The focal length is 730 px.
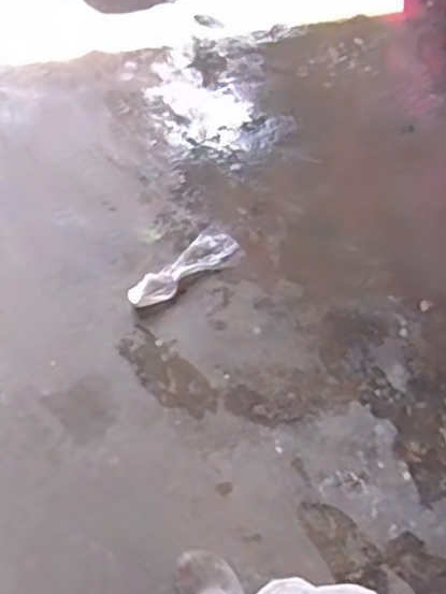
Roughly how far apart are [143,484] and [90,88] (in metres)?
1.18

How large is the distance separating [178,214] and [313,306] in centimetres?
42.0

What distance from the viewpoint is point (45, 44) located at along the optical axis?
2.16m

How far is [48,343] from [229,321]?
0.41m

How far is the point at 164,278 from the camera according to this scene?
1.74m

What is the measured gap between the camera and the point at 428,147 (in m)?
2.04

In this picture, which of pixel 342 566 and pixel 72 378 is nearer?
pixel 342 566

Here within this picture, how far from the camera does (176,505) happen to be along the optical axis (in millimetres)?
1500

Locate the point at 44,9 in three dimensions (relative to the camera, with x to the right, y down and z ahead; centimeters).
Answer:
(-54.7, -88.5, 223.3)

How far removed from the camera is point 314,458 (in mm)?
1569

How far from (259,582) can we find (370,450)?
0.36 meters

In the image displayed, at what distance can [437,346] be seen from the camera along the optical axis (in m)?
1.71

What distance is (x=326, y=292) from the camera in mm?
1774

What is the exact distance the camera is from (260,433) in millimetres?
1584

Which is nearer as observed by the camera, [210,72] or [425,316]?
[425,316]

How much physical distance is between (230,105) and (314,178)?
0.34m

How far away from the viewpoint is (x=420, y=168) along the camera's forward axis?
2.01 meters

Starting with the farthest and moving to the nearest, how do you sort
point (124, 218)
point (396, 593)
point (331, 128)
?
1. point (331, 128)
2. point (124, 218)
3. point (396, 593)

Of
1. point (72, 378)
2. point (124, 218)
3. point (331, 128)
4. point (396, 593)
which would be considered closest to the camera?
point (396, 593)

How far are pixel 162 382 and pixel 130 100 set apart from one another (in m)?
0.88

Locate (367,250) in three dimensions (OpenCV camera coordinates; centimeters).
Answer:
(36.7, -11.8, 183.7)

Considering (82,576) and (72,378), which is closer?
(82,576)

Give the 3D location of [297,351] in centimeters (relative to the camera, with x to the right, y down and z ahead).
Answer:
(17.2, 12.7, 168.3)
